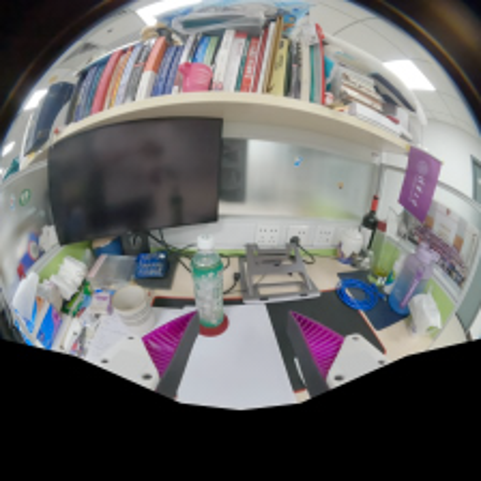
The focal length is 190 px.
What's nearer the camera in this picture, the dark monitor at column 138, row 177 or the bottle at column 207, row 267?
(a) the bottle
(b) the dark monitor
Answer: a
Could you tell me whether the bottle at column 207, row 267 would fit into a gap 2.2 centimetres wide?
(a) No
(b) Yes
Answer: a
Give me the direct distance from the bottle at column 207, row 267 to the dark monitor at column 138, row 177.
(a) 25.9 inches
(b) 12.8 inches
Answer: b
